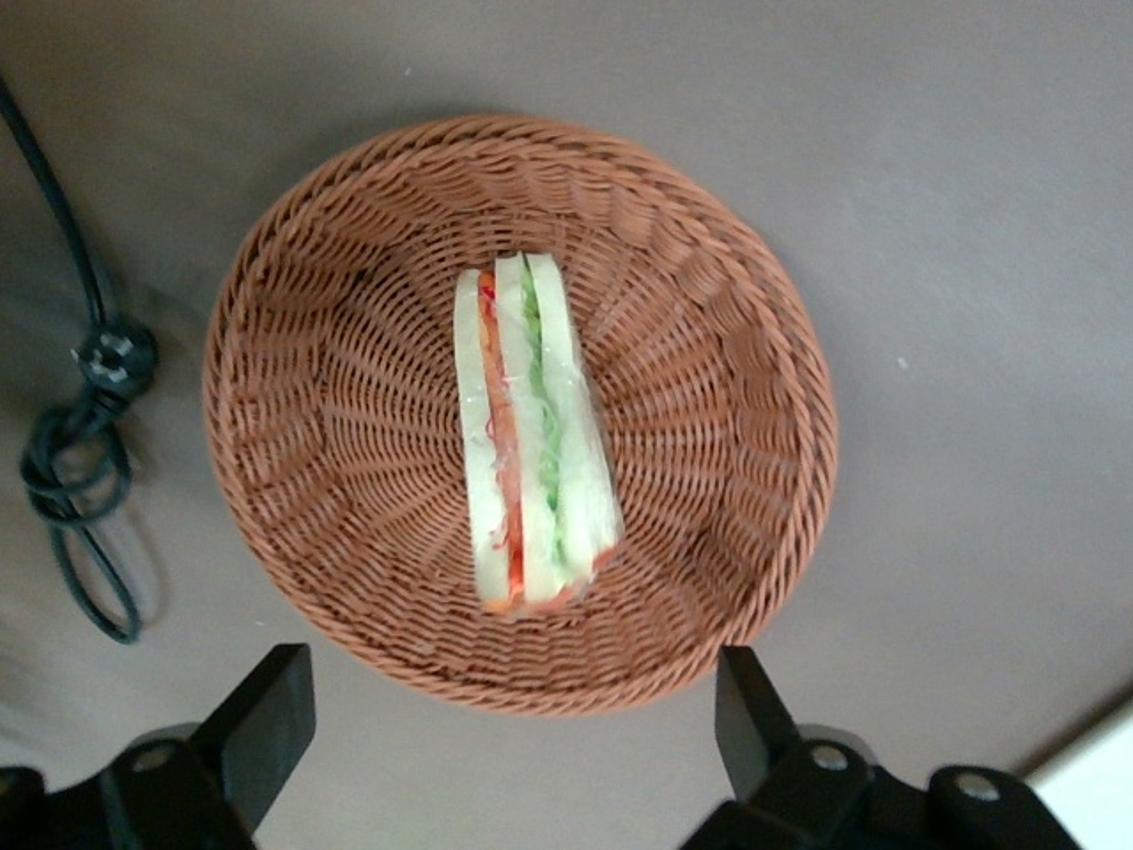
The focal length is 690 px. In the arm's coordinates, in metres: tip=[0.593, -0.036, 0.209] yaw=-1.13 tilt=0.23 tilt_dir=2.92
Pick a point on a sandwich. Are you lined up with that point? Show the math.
Sandwich: at (528, 438)
Spot straight below the gripper: (576, 480)
Error right in the image ≈ -0.019 m
Error up in the image ≈ 0.013 m
Image right, in the arm's axes = (cos(yaw), sin(yaw)) = (cos(-1.13), sin(-1.13)) = (0.427, -0.904)
Image up, in the arm's axes = (-sin(yaw), cos(yaw)) = (0.904, 0.427)
Move = error right × image right + error up × image up = -0.019 × (0.427, -0.904) + 0.013 × (0.904, 0.427) = (0.004, 0.023) m
Target = tip + move = (0.593, -0.036) + (0.004, 0.023) = (0.597, -0.013) m
Distance to move = √(0.004² + 0.023²) = 0.023 m
Lined up (within 0.02 m)? 0.023 ≥ 0.02, so no
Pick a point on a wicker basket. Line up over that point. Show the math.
Wicker basket: at (744, 339)
Spot straight below the gripper: (576, 480)
Error right in the image ≈ 0.065 m
Error up in the image ≈ 0.040 m
Image right, in the arm's axes = (cos(yaw), sin(yaw)) = (cos(-1.13), sin(-1.13)) = (0.427, -0.904)
Image up, in the arm's axes = (-sin(yaw), cos(yaw)) = (0.904, 0.427)
Move = error right × image right + error up × image up = 0.065 × (0.427, -0.904) + 0.040 × (0.904, 0.427) = (0.064, -0.042) m
Target = tip + move = (0.593, -0.036) + (0.064, -0.042) = (0.657, -0.078) m
Distance to move = √(0.064² + (-0.042)²) = 0.077 m
Lined up before the move (within 0.02 m)? 0.077 ≥ 0.02, so no
